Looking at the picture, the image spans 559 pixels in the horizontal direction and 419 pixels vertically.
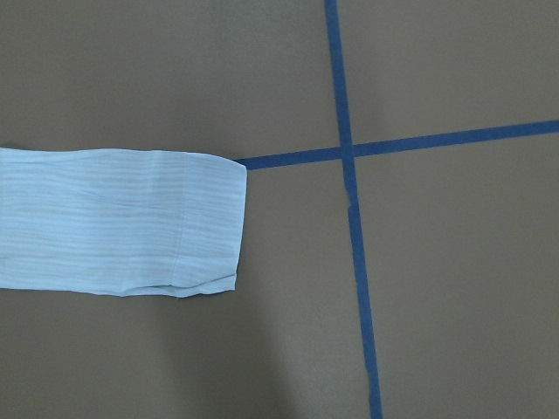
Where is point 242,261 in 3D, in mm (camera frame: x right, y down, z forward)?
(-32, 44, 336)

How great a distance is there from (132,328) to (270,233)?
0.142m

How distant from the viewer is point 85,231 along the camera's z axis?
0.337 meters

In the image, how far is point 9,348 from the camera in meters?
0.343

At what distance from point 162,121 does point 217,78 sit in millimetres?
57

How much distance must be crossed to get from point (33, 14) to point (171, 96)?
0.132 meters

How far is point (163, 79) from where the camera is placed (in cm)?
32.8

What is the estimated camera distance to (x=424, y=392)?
337 millimetres

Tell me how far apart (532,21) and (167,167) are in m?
0.315

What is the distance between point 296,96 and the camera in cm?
32.6

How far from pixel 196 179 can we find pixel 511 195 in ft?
0.842

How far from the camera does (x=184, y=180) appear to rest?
33.1 cm

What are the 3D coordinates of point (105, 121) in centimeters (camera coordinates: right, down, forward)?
(-14.4, -7.1, 33.1)

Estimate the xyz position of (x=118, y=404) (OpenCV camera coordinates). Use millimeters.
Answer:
(-138, 168, 344)

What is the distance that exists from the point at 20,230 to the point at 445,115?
0.362 metres

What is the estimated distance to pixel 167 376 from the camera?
34.2 centimetres

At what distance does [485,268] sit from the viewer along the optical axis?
33.1 cm

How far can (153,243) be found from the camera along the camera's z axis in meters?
0.333
